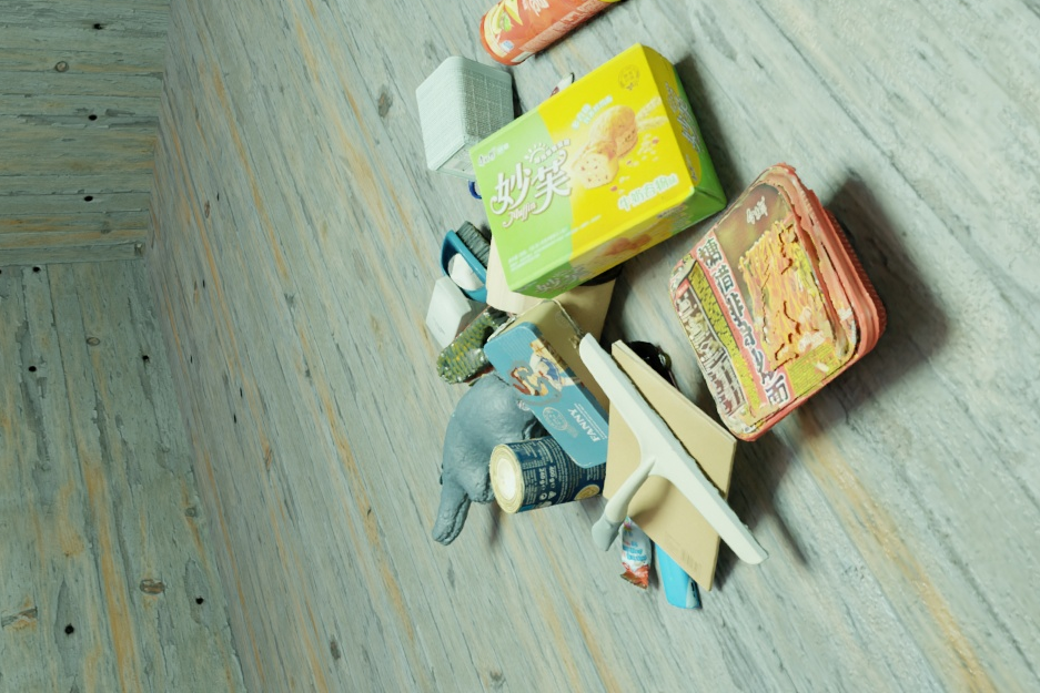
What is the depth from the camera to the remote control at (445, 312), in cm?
126.1
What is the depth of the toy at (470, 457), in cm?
121.5
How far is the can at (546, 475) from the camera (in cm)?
109.6
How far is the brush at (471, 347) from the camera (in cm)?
122.7
